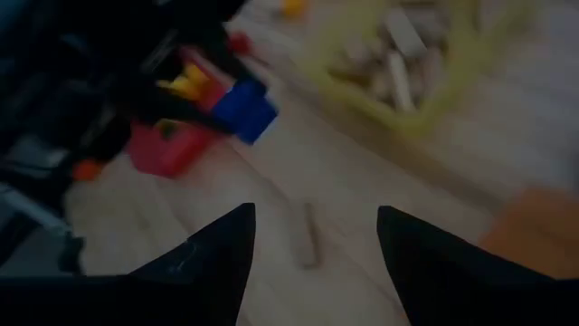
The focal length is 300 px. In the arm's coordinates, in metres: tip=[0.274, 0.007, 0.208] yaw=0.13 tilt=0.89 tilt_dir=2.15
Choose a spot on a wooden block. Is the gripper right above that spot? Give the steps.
Wooden block: at (404, 35)
Spot straight below the gripper: (408, 265)
Gap right in the image ≈ 0.038 m
Gap up in the image ≈ 0.254 m
Image right, in the arm's axes = (cos(yaw), sin(yaw)) = (cos(0.13), sin(0.13)) = (0.992, 0.130)
Image up, in the arm's axes = (-sin(yaw), cos(yaw)) = (-0.130, 0.992)
Move = gap right × image right + gap up × image up = 0.038 × (0.992, 0.130) + 0.254 × (-0.130, 0.992) = (0.005, 0.257) m
New position = tip + move = (0.274, 0.007) + (0.005, 0.257) = (0.279, 0.264) m
Length of the move = √(0.005² + 0.257²) = 0.257 m
Lined up (within 0.02 m)? 0.257 ≥ 0.02, so no
